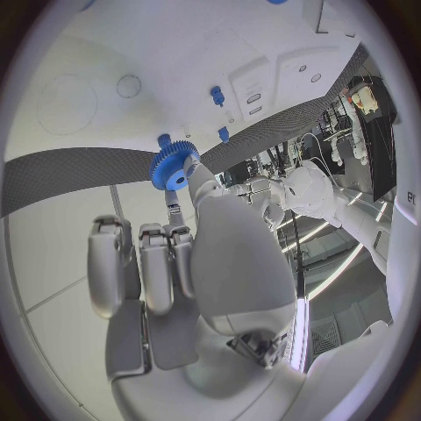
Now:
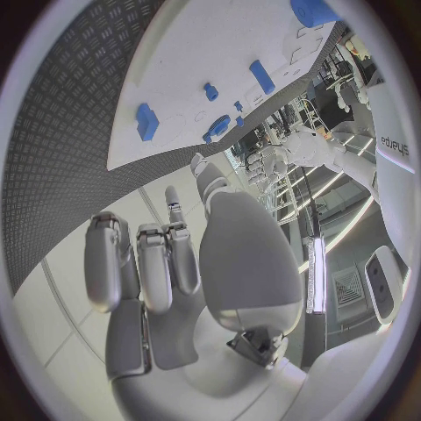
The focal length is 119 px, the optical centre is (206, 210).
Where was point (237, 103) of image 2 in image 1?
[216, 90]
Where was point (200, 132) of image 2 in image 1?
[150, 131]
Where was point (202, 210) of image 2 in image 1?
hidden
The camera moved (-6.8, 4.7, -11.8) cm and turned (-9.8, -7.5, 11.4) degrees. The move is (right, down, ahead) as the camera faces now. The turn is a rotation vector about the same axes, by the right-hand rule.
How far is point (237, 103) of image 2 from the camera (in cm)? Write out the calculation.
Match in image 1: (216, 90)
Lens distortion: too large to triangulate
Depth by eye ≈ 21.2 cm
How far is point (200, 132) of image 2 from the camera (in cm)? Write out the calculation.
Match in image 1: (150, 131)
Lens distortion: too large to triangulate
Depth by eye ≈ 25.9 cm
